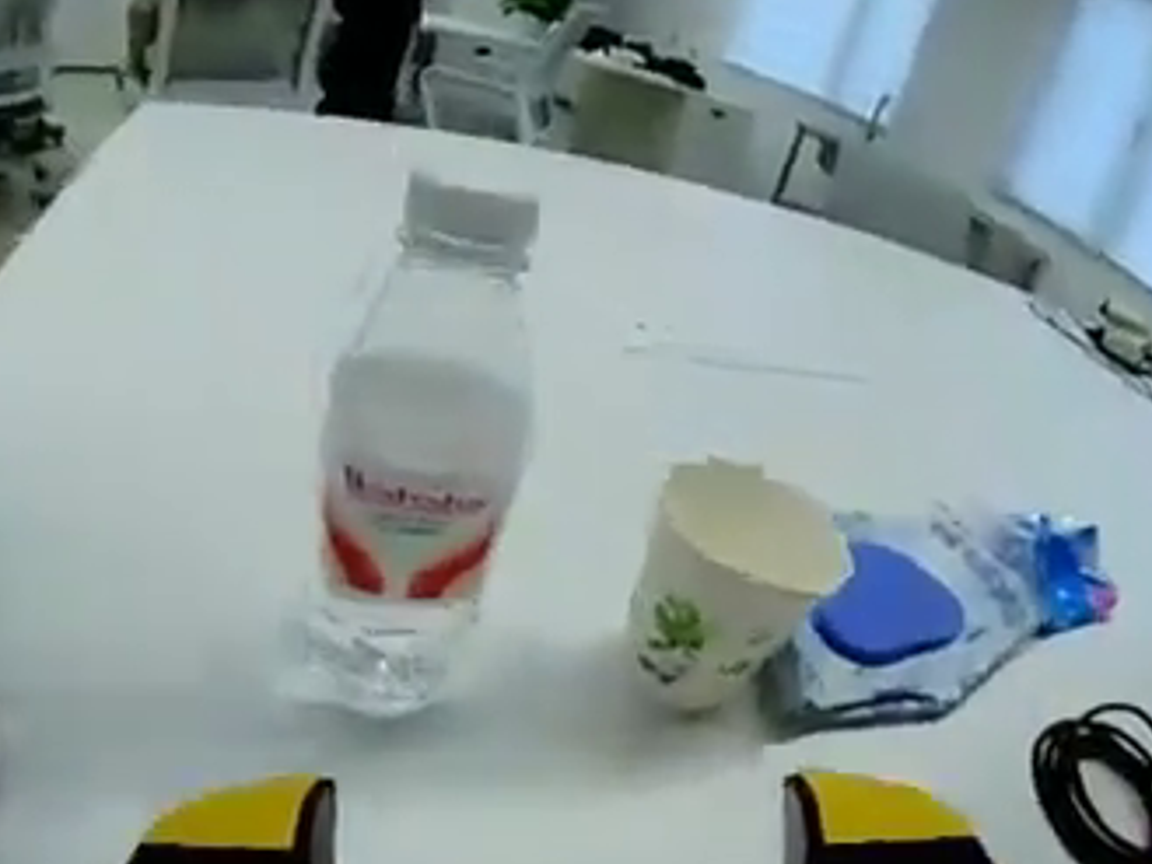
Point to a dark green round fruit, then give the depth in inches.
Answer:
I don't see a dark green round fruit.
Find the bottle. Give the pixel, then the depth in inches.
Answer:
(x=411, y=466), 7 inches
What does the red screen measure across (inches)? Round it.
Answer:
I can't find the red screen in this picture.
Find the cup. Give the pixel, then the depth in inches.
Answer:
(x=726, y=582), 9 inches
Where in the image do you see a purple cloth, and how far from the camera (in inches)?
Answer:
I'd need a view that shows the purple cloth, and this one doesn't.
